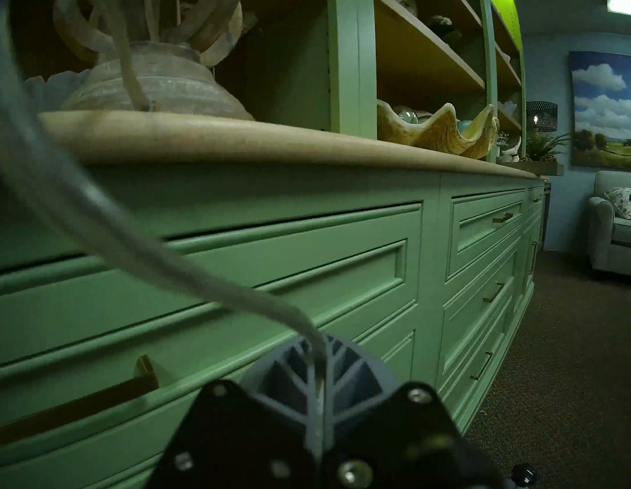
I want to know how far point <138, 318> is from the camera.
0.137 m
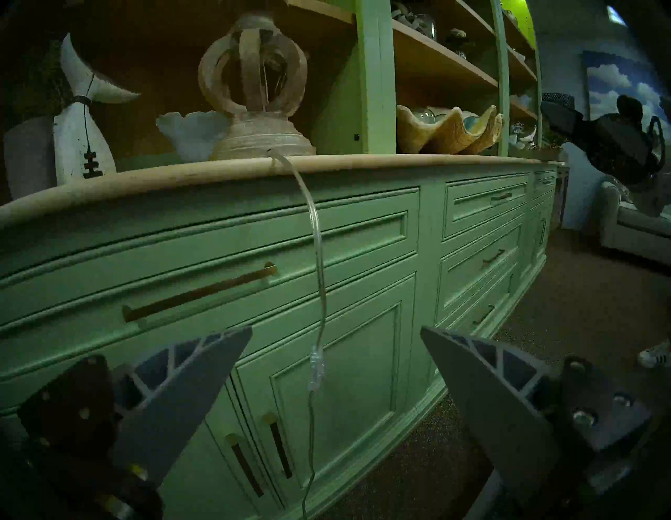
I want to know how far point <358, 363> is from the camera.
0.494 m
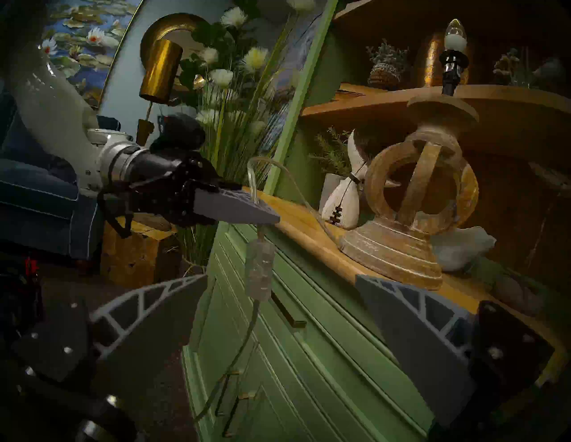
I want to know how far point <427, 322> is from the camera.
0.061 m
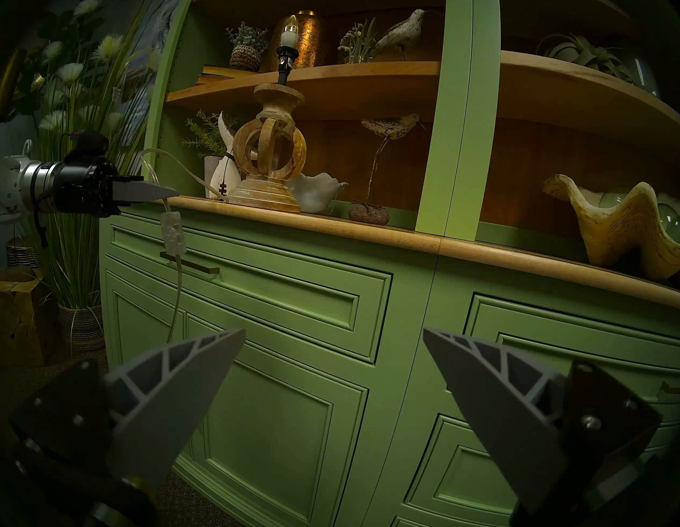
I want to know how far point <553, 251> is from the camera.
0.610 m
